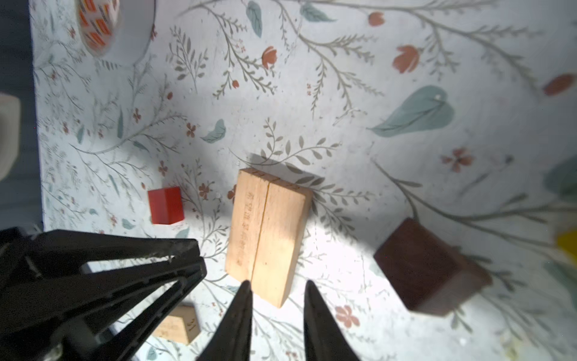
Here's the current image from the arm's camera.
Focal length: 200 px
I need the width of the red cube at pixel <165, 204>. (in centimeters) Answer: 3 cm
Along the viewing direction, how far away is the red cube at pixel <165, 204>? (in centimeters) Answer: 18 cm
